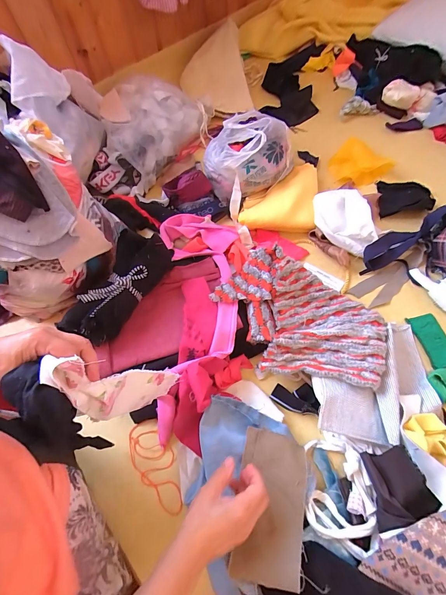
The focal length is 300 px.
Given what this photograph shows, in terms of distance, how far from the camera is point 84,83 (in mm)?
725

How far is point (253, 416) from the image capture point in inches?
19.14

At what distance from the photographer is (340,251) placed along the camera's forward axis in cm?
62.5

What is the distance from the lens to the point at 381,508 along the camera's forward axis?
1.376 ft

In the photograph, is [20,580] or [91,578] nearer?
[20,580]

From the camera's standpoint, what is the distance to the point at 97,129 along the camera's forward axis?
0.831 meters

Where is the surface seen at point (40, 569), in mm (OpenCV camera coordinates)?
(-153, 228, 251)

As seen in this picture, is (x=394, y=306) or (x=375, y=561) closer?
(x=375, y=561)

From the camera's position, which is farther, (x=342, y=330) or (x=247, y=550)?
(x=342, y=330)

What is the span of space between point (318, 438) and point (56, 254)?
1.663 feet

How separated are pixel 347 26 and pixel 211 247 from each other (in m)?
0.992

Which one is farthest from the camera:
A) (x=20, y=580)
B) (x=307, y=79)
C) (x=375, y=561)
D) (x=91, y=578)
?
(x=307, y=79)

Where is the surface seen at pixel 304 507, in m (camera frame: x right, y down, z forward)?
(0.111, 0.285, 0.408)

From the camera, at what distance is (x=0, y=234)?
409mm

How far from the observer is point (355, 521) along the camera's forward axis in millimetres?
423

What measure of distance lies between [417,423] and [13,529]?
0.517m

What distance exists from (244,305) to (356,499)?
0.334m

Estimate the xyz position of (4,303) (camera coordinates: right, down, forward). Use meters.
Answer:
(-0.418, 0.012, 0.576)

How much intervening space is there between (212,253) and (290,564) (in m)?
0.499

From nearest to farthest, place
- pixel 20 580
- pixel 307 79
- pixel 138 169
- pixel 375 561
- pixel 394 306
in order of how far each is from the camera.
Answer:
pixel 20 580 → pixel 375 561 → pixel 394 306 → pixel 138 169 → pixel 307 79

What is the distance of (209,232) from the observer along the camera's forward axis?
2.142ft

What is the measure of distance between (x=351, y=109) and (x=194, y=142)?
1.504ft

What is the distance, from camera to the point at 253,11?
1.303 m
